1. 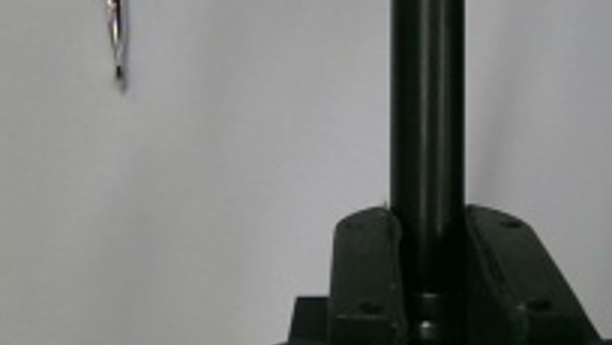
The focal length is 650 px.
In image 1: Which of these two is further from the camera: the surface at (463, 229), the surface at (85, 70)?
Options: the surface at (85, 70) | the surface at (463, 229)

the surface at (85, 70)

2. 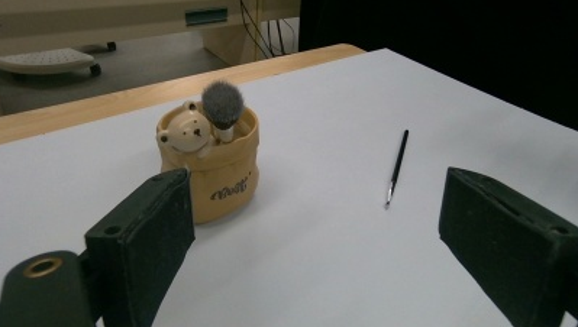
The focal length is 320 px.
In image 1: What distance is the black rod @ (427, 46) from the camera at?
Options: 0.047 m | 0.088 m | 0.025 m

0.088 m

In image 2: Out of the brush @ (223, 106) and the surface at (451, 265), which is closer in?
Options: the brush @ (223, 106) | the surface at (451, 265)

the brush @ (223, 106)

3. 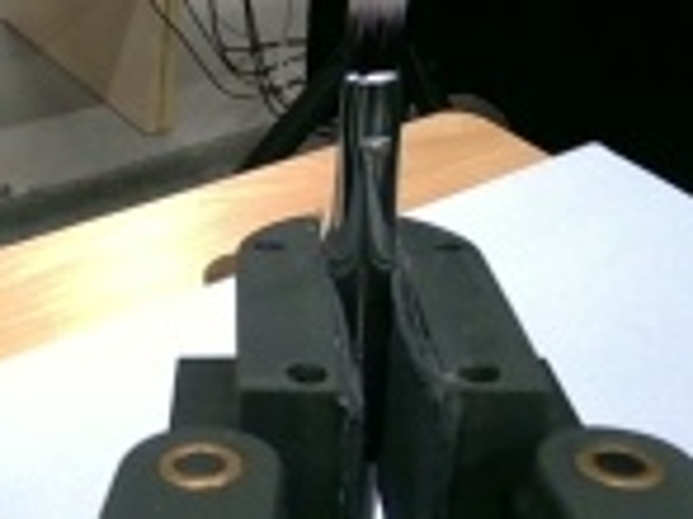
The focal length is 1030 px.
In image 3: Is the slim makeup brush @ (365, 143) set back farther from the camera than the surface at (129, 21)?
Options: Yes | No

No

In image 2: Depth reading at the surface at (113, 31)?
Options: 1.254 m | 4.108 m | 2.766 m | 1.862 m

1.254 m

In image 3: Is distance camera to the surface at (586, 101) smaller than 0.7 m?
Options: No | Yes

No

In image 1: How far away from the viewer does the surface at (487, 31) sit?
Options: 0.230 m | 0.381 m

0.230 m

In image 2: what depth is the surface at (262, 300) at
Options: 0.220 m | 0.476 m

0.220 m

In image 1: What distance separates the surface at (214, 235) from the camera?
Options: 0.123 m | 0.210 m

0.210 m

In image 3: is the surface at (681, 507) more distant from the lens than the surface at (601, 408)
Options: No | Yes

No

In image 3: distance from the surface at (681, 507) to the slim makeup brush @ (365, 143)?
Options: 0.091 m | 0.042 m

0.042 m

